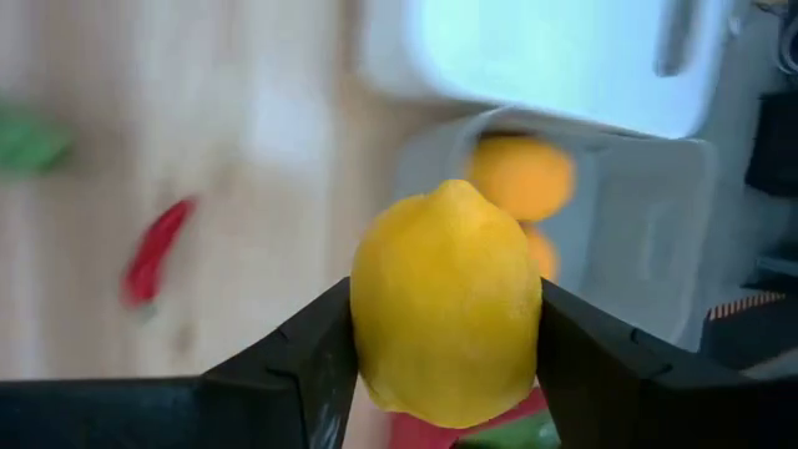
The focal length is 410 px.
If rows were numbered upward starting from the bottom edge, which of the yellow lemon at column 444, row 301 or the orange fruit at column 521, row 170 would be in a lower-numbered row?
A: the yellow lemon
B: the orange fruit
A

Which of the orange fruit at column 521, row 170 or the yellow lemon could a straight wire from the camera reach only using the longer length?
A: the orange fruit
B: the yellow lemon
A

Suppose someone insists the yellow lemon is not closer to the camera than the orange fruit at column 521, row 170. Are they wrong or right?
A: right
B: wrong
B

